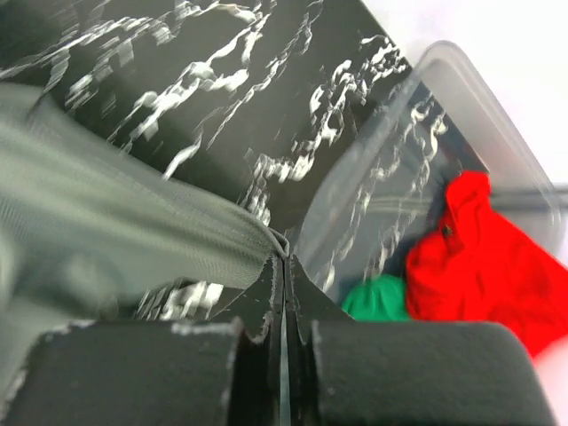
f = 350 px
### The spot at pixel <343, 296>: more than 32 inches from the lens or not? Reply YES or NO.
NO

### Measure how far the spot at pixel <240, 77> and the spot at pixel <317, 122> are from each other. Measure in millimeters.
93 millimeters

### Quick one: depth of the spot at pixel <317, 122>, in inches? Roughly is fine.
15 inches

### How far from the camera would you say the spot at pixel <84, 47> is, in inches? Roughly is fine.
11 inches

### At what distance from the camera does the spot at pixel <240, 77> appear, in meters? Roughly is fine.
0.33 meters

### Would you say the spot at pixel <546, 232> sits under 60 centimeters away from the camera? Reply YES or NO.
YES

